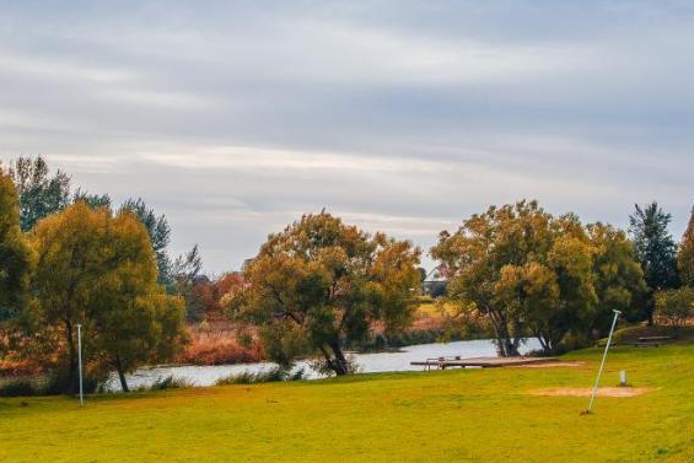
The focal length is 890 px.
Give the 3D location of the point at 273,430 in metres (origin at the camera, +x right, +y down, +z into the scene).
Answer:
(-2.60, 6.98, 32.85)

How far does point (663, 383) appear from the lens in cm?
4392

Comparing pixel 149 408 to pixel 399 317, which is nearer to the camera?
pixel 149 408

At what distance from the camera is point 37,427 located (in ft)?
118

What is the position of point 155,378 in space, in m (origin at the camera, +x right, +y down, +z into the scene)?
(-13.77, 10.44, 66.35)

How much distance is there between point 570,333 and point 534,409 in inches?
1667

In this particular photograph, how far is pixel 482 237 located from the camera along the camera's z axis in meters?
72.4

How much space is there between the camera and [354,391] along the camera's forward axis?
47.8m

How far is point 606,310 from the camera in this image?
250 feet

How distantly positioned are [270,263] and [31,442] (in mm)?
31583

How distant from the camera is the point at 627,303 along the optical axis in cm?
7678

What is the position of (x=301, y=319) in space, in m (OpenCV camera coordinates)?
(-3.09, 5.96, 62.68)

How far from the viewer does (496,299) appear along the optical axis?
226ft

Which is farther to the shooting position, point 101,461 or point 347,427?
point 347,427

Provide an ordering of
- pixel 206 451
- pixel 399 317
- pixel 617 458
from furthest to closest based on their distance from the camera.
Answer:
pixel 399 317, pixel 206 451, pixel 617 458

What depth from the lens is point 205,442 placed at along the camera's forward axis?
30.4 m

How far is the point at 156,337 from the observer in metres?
53.2

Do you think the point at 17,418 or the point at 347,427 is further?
the point at 17,418

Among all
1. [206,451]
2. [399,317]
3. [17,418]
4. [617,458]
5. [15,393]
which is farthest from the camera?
[399,317]

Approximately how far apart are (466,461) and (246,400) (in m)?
21.3

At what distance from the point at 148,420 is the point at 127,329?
1558 cm

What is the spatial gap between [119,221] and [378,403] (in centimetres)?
2188

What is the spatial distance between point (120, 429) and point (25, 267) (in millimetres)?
18070
